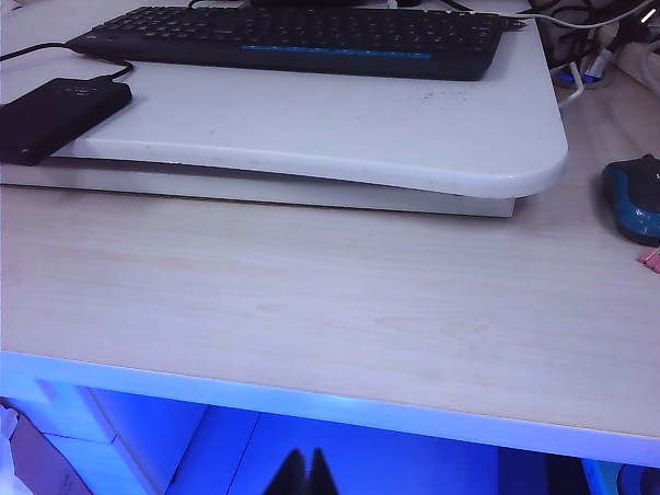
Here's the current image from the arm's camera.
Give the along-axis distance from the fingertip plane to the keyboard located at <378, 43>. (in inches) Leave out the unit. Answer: 16.6
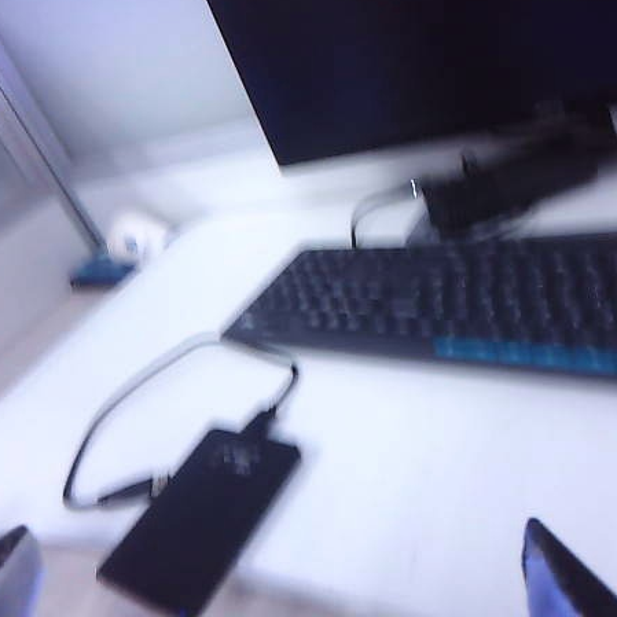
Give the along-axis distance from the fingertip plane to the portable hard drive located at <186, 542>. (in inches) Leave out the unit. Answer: 6.7
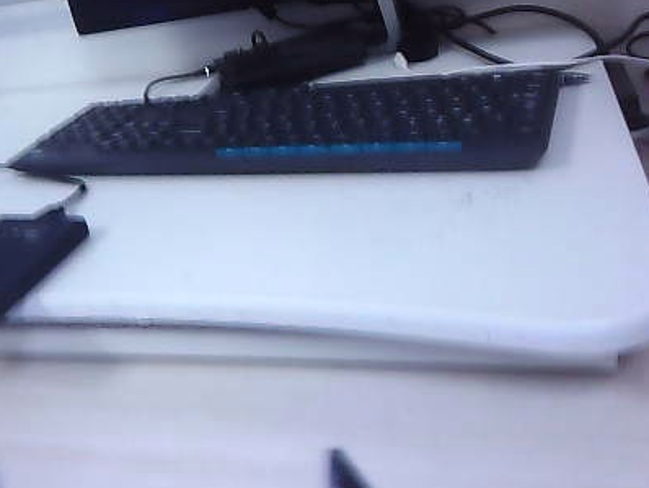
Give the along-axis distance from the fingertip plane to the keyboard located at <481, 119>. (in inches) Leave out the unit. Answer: 15.1
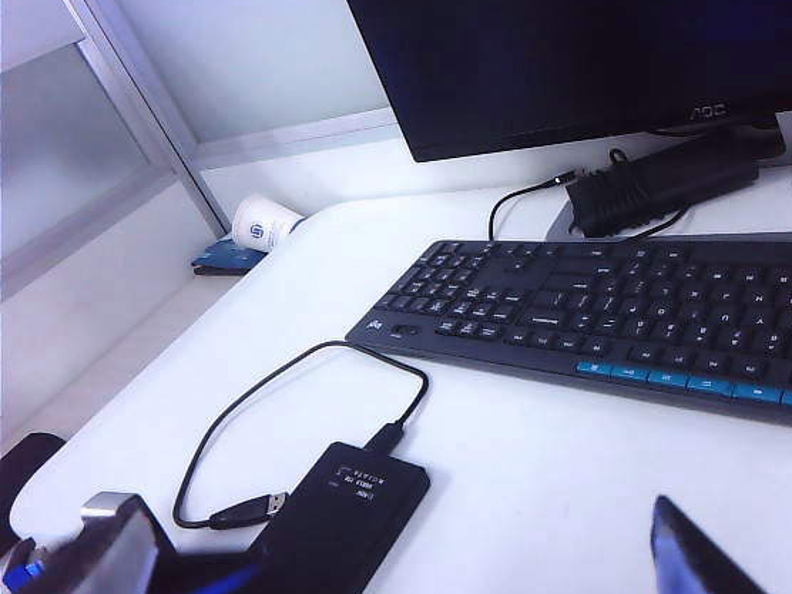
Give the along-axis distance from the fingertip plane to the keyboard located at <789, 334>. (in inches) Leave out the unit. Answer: 8.8
